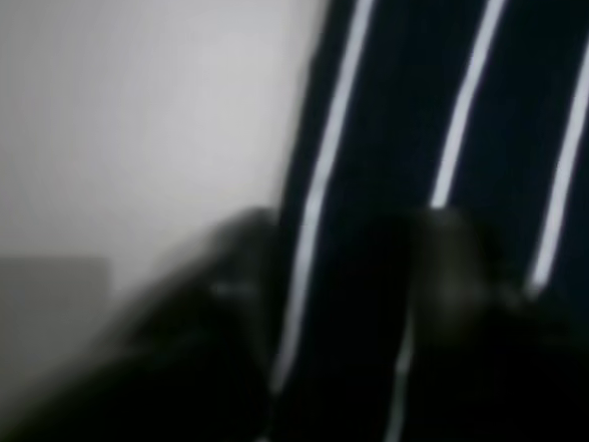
the spot at pixel (98, 215) to the spot at pixel (430, 34) dist (m) = 0.08
range the spot at pixel (30, 139) to the spot at pixel (220, 115) (m) = 0.04
depth at the spot at pixel (220, 115) (m) = 0.11
depth reading for the spot at pixel (544, 37) (m) = 0.11
the spot at pixel (15, 10) camera distance (m) = 0.12
the spot at pixel (430, 34) observed depth (m) = 0.11
the spot at pixel (30, 139) depth from viewpoint (m) = 0.12
